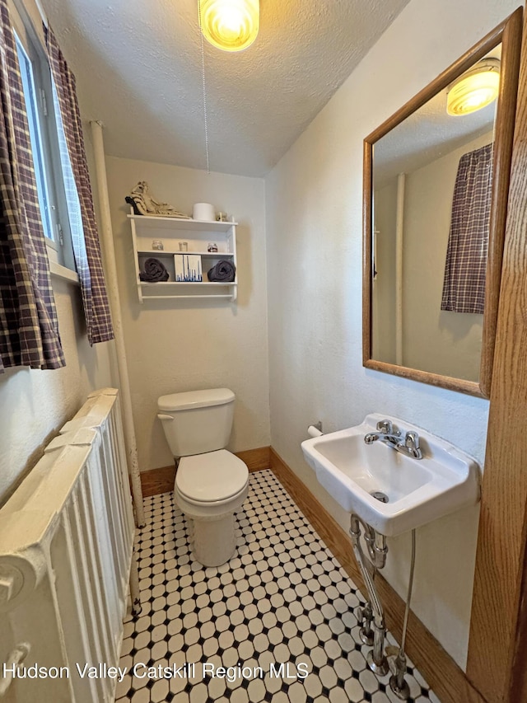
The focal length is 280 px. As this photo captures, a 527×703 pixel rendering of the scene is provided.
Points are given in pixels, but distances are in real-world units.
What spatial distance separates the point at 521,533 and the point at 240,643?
1.07m

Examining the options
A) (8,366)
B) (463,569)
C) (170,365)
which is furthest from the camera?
(170,365)

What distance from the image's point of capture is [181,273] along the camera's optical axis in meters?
1.78

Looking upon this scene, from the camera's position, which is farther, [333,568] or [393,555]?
[333,568]

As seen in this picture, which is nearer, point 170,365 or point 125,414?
point 125,414

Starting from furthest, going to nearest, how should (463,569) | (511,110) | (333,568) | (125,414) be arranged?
(125,414) → (333,568) → (463,569) → (511,110)

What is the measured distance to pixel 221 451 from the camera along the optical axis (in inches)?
69.5

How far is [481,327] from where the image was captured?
2.53 ft

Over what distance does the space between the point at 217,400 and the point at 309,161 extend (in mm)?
1464

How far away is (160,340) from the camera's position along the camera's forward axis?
6.30ft

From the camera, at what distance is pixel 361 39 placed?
1.01 m

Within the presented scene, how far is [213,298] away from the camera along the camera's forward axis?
1.99 metres

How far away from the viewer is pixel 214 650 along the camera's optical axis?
107 centimetres

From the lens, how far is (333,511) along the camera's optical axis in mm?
1473

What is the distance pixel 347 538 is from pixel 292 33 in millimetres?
2074

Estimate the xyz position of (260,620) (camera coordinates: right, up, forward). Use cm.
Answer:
(-1, -112, 117)

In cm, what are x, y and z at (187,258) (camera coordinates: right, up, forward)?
(-48, 59, 178)

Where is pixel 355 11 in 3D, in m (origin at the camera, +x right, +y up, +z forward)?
(0.30, 1.11, 0.91)

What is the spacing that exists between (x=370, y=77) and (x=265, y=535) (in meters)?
2.19

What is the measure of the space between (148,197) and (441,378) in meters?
1.80

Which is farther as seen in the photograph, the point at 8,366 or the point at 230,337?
the point at 230,337

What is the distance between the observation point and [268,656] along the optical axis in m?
1.04

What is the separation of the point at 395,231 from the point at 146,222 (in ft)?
4.70
